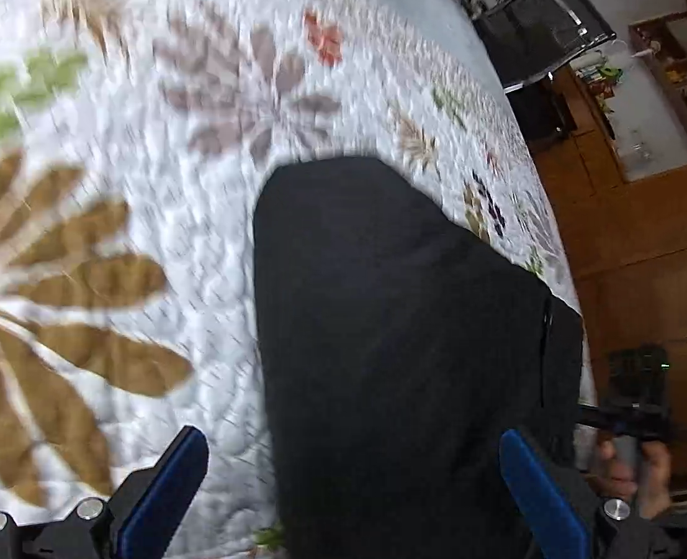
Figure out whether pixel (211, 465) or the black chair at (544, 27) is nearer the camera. Pixel (211, 465) sits closer.
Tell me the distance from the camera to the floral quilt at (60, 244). Roughly 12 centimeters.
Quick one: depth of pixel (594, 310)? Close to 148 centimeters.
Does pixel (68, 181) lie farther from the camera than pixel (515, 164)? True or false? false
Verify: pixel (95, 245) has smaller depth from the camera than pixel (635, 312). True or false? true
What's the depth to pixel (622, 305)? 138 centimeters from the camera.
